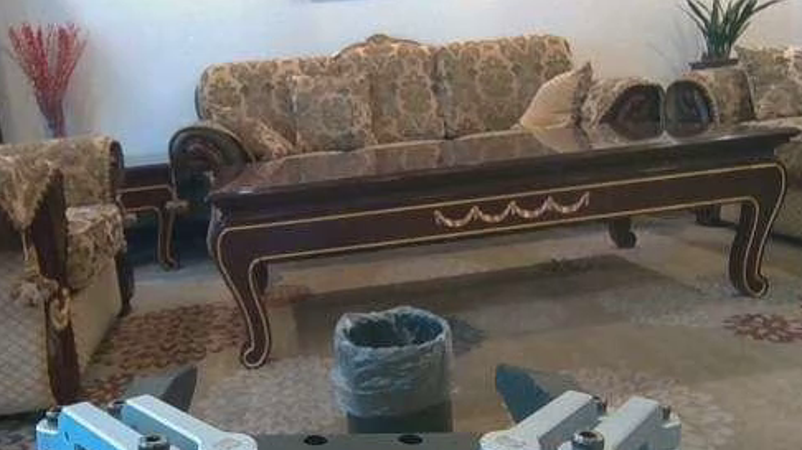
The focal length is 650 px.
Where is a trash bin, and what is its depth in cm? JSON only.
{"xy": [390, 373], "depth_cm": 121.3}
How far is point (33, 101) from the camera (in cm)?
362.4
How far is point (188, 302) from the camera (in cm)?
255.4
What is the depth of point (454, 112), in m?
3.54
